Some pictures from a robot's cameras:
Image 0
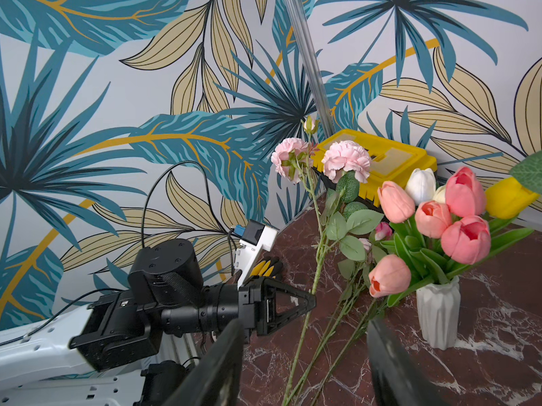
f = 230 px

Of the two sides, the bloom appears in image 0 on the right.
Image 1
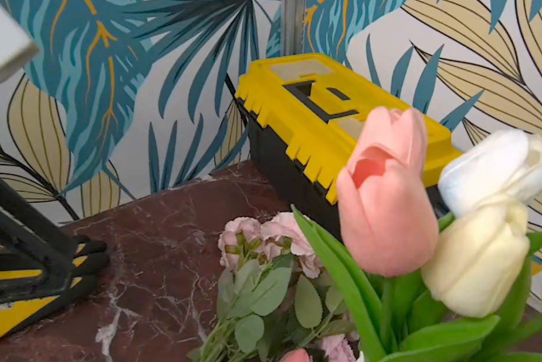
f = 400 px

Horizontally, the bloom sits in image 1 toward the right.
